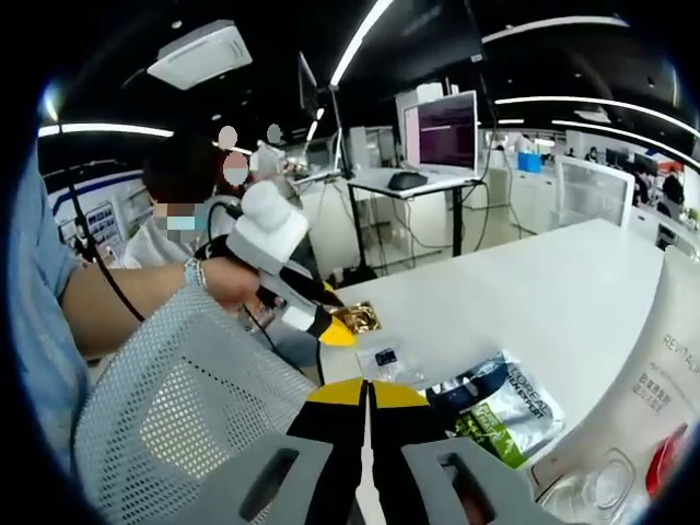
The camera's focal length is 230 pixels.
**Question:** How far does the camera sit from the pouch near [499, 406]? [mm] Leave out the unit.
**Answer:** 159

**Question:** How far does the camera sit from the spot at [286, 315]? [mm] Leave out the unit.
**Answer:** 224

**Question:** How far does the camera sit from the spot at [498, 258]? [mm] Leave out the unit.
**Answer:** 406

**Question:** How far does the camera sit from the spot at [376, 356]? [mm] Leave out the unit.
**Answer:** 251

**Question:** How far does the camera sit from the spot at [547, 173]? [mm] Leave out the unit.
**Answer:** 2075

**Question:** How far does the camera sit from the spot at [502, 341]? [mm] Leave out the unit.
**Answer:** 230

